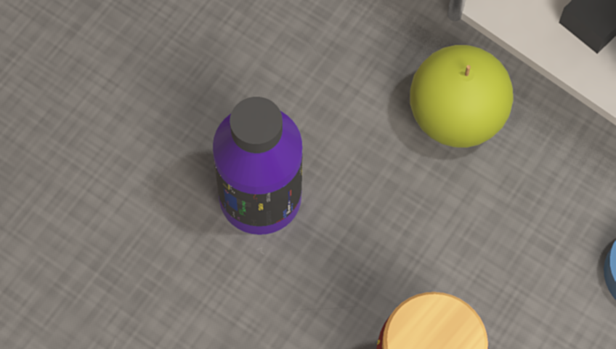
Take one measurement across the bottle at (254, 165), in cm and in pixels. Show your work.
Real size: about 5.1 cm
Endpoints: (215, 165), (301, 165)
Apparent size = 301 - 215 = 86 px
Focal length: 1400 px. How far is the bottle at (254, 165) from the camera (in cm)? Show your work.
Depth = focal length * real size / apparent size = 1400 * 5.1 / 86 = 83.0 cm
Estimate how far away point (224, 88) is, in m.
0.935
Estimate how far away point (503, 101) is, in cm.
87.9
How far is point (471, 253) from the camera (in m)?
0.891
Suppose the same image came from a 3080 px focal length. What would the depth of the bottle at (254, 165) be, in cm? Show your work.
Depth = focal length * real size / apparent size = 3080 * 5.1 / 86 = 182.7 cm
